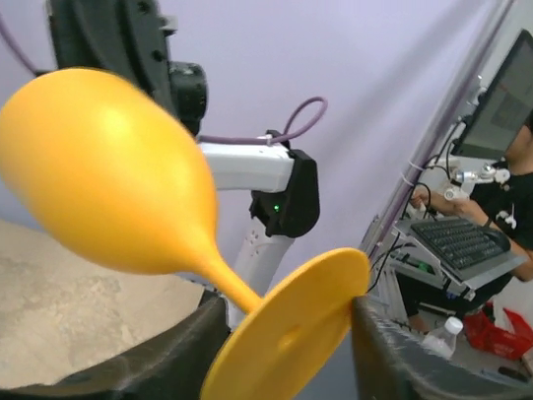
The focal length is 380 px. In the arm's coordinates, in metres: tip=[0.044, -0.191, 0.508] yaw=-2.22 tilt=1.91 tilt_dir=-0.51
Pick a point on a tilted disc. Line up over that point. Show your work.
Tilted disc: at (285, 345)
Where the gripper would land: below the picture
Gap right in the picture ≈ -0.001 m
Gap up in the picture ≈ -0.026 m (as if seen from straight overhead; perspective puts the point's pixel above the landing spot)
Picture right, in the arm's axes = (cos(yaw), sin(yaw)) = (cos(-2.22), sin(-2.22)) = (-0.605, -0.797)
Picture up, in the arm's axes = (-sin(yaw), cos(yaw)) = (0.797, -0.605)
Move = gap right × picture right + gap up × picture up = -0.001 × (-0.605, -0.797) + (-0.026) × (0.797, -0.605) = (-0.020, 0.017) m
Target = tip + move = (0.044, -0.191) + (-0.020, 0.017) = (0.024, -0.174) m
Distance to move = √((-0.020)² + 0.017²) = 0.026 m
Lined up before moving (within 0.02 m)? 0.026 ≥ 0.02, so no
